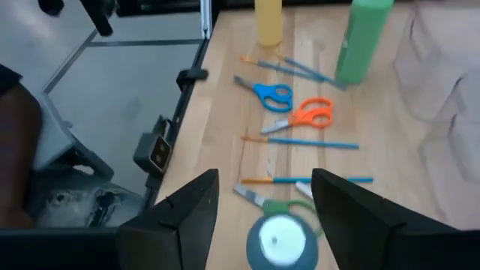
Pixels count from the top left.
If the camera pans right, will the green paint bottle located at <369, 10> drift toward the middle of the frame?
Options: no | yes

yes

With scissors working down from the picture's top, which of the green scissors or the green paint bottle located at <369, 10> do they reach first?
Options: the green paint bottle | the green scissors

the green paint bottle

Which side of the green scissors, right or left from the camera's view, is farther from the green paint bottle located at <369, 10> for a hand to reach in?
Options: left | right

left

